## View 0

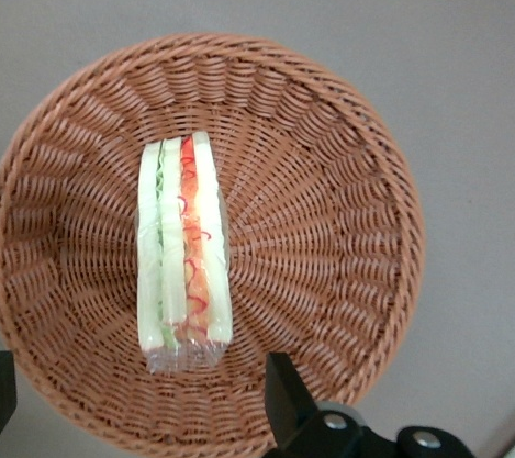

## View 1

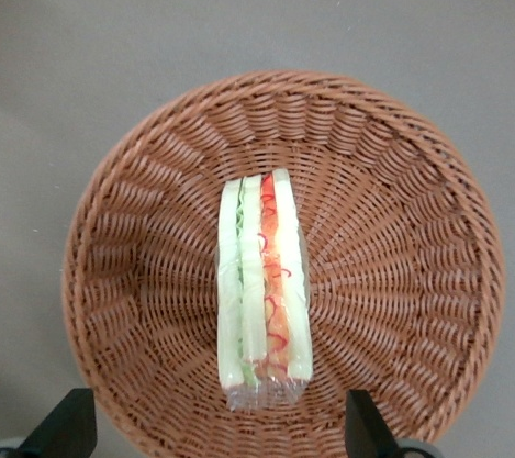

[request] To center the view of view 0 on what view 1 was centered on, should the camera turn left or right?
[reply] left
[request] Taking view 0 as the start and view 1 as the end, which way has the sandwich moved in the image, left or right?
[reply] right
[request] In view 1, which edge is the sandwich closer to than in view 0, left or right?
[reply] right
